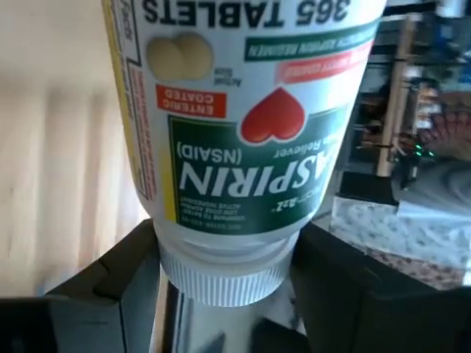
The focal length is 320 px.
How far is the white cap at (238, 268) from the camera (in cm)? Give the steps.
Physical span ≈ 3.6 cm
Edge pixels: (161, 262), (287, 272)
Span in pixels = sqrt((287 - 161)^2 + (272 - 262)^2) = 126 px
Distance = focal length * physical span / span in pixels = 320 * 3.6 / 126 = 9.1 cm
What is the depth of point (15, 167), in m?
0.248
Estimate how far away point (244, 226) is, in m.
0.070
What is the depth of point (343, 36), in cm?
5.0
